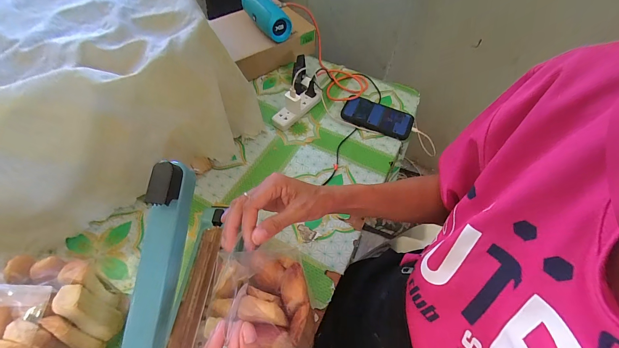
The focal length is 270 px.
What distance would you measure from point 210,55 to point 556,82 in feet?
1.527

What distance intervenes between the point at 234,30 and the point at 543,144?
714 millimetres

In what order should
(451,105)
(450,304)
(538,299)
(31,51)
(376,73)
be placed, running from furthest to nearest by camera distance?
(451,105) → (376,73) → (31,51) → (450,304) → (538,299)

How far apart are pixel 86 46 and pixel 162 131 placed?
0.487 ft

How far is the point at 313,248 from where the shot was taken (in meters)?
0.484

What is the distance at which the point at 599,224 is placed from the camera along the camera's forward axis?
0.580 feet

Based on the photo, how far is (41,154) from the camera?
0.372 meters

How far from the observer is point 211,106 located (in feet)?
1.550

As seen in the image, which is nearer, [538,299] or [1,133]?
[538,299]

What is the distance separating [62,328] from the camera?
0.305m

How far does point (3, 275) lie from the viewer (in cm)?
31.6

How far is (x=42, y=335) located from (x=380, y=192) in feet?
1.360

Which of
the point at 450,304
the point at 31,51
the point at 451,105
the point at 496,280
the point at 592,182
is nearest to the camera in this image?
the point at 592,182

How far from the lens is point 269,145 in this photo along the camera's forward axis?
24.06 inches

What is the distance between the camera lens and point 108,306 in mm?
393

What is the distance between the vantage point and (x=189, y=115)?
0.437 m

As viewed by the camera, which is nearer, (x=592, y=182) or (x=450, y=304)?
(x=592, y=182)

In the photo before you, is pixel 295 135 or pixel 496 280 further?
pixel 295 135

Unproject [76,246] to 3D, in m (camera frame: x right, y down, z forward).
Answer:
(-0.407, 0.127, 0.477)

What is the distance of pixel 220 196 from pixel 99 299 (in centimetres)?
24.2

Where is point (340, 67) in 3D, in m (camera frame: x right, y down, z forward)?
(0.086, -0.293, 0.749)

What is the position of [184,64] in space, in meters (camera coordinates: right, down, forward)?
(-0.193, -0.168, 0.420)

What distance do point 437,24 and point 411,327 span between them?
0.891 meters
